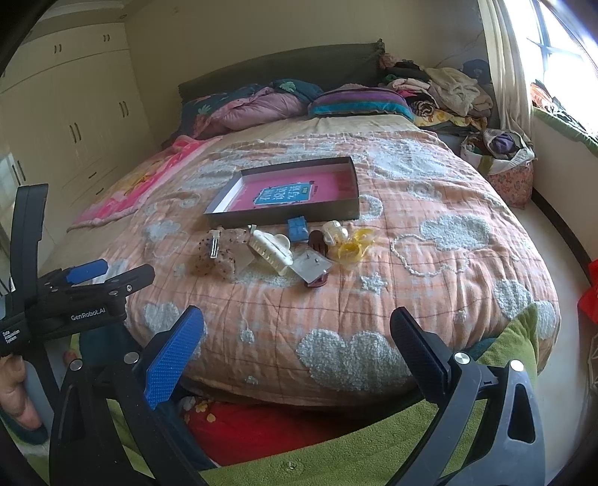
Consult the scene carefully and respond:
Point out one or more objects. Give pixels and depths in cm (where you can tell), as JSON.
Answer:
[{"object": "small blue box", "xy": [298, 227], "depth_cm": 37.1}, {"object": "clear packet", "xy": [312, 267]}, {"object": "window", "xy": [561, 45]}, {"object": "beige dotted bow clip", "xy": [221, 254], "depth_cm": 34.1}]

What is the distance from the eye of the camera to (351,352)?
24.1cm

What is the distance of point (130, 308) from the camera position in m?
0.339

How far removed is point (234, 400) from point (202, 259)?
0.782 feet

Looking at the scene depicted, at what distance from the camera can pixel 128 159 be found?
6.769 feet

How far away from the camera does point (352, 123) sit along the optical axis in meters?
0.995

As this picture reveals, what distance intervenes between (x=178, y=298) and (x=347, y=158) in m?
0.484

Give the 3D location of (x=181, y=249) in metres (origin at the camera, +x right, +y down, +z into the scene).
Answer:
(-0.230, 0.010, 0.416)

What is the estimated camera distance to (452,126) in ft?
4.142

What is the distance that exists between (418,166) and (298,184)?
32.7 centimetres

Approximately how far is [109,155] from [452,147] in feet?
10.863

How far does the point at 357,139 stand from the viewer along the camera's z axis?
77.0 cm

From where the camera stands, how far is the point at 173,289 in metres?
0.348

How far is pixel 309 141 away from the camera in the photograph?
2.665ft

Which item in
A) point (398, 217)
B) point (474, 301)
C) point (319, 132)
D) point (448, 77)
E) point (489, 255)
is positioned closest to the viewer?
point (474, 301)

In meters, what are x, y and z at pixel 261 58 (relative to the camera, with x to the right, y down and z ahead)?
(-0.358, -1.864, 1.709)

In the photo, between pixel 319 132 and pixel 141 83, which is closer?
pixel 319 132

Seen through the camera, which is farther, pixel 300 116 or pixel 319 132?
pixel 300 116
